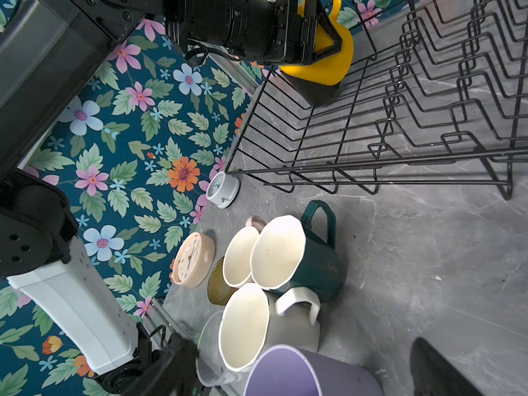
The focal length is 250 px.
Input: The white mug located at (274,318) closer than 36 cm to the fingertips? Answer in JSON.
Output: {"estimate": true}
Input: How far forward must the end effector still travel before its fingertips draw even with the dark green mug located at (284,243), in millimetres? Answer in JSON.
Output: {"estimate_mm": 210}
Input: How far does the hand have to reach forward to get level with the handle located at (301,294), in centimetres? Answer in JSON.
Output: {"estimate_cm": 13.1}
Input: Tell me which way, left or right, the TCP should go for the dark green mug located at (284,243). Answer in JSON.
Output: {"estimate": "left"}
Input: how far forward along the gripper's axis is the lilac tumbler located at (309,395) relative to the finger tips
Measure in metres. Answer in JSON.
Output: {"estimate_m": 0.085}
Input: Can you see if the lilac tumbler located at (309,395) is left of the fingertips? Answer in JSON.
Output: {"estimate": false}
